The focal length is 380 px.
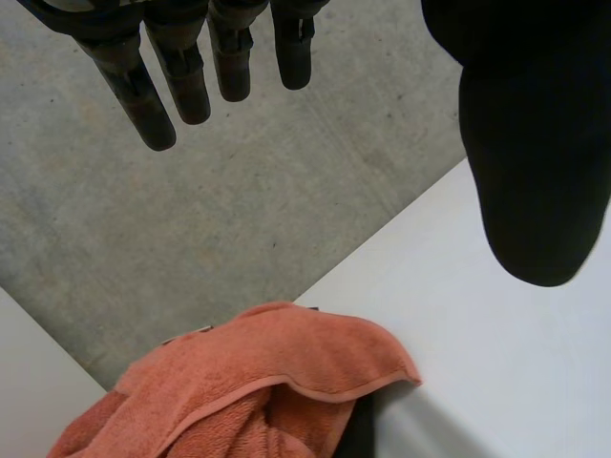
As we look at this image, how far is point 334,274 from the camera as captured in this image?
2.101 feet

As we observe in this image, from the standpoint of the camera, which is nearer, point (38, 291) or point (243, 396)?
point (243, 396)

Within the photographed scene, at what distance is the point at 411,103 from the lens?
0.687 metres

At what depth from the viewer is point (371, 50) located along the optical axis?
66.3 cm

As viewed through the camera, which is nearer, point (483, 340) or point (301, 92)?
point (483, 340)

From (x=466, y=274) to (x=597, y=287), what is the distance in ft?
0.403

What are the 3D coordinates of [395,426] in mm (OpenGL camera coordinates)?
(65, -142, -272)

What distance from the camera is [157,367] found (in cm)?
30.7

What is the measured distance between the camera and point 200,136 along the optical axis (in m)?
0.609

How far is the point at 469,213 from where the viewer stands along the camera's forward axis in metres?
0.492

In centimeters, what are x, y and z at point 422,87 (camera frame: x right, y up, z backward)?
(21.4, 26.8, -69.0)

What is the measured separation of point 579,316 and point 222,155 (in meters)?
0.523

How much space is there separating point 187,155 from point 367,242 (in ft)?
1.119

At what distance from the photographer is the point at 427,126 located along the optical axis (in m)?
0.698

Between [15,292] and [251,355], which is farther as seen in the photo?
[15,292]

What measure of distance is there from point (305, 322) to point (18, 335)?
44.8cm

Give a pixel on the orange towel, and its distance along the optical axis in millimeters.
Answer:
(258, 383), 257 millimeters

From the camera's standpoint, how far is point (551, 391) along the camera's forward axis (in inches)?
8.70
